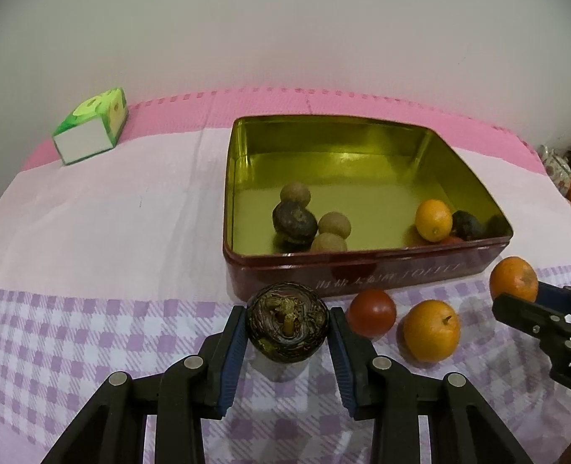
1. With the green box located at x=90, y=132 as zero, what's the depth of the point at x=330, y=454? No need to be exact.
-17 cm.
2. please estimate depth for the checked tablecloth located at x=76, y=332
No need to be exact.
14 cm.
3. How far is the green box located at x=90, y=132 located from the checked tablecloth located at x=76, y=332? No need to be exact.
28 cm.
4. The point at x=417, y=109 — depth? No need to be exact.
43 cm.
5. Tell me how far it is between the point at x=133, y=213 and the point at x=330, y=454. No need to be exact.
26 cm.
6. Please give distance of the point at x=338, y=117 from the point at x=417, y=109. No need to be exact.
30 cm.
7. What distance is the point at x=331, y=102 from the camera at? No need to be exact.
40 cm.
